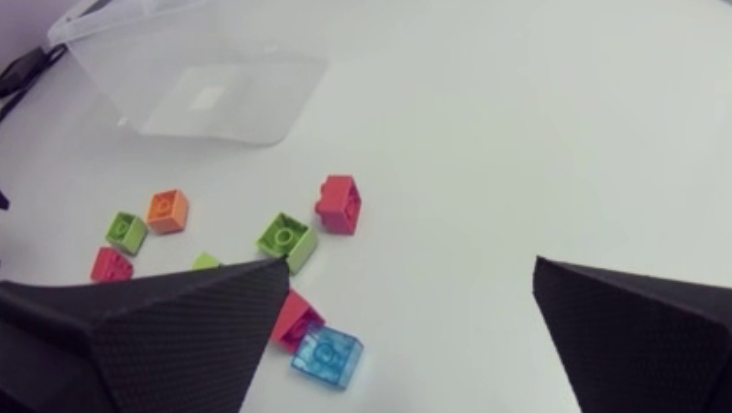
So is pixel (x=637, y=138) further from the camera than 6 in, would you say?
Yes.
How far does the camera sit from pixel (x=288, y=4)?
Approximately 0.320 m.
